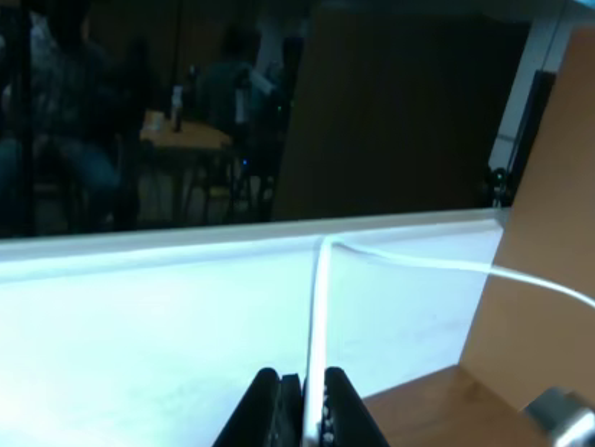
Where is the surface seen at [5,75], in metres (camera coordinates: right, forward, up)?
(-0.301, 0.482, 0.152)

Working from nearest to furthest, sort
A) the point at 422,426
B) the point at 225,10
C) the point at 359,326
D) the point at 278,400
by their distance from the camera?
1. the point at 278,400
2. the point at 225,10
3. the point at 359,326
4. the point at 422,426

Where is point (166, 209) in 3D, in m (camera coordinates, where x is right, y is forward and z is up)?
(-0.175, 0.628, 0.018)

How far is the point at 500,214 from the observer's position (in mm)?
1005

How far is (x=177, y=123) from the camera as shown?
0.598 meters

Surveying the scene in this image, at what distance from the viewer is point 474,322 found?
3.549ft

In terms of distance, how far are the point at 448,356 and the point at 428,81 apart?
2.111 feet

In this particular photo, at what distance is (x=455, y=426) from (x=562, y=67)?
0.728 metres

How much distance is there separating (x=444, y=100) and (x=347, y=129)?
0.221m

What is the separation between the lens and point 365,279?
2.653 ft

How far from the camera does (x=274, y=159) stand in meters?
0.692

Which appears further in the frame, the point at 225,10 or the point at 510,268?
the point at 510,268

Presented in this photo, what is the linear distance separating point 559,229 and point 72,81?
867 mm

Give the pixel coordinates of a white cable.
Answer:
[316,322]

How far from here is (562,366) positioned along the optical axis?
913 mm

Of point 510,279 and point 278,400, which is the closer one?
point 278,400

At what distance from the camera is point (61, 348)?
21.44 inches

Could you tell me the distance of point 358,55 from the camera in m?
0.707
